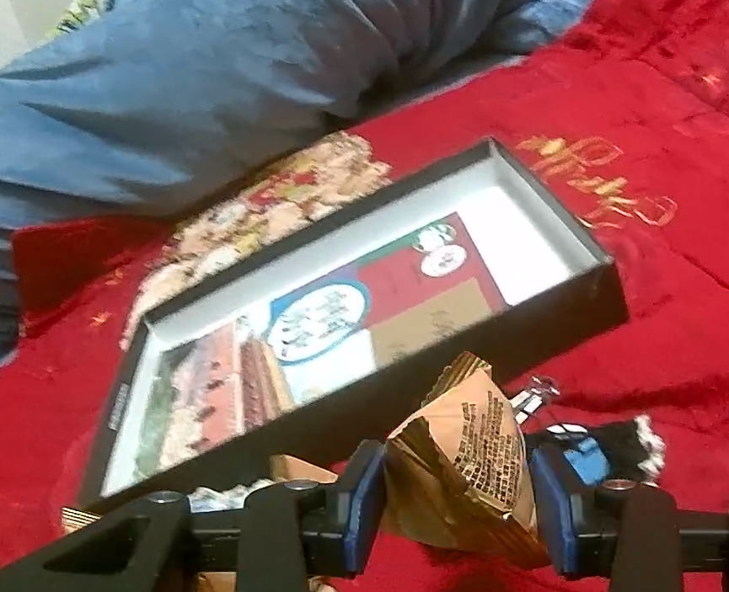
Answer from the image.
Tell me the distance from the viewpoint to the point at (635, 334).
About 28.3 cm.

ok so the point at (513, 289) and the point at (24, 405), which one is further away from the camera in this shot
The point at (24, 405).

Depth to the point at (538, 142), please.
About 50.1 cm.

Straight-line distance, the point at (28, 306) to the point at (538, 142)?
About 64.0 cm.

